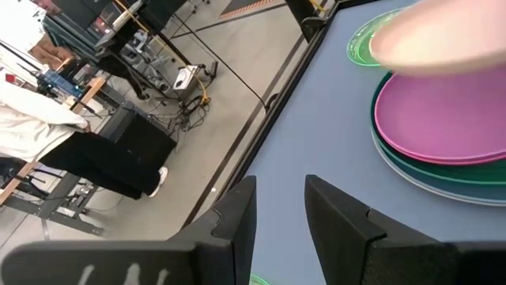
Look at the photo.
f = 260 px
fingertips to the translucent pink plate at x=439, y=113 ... 32 cm
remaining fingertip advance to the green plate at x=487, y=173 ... 15 cm
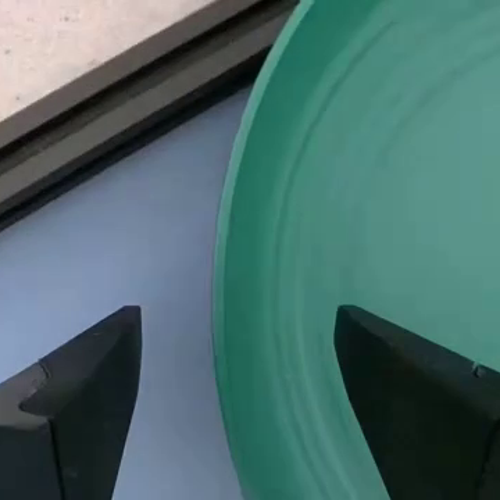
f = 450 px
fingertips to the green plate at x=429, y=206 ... 7 cm
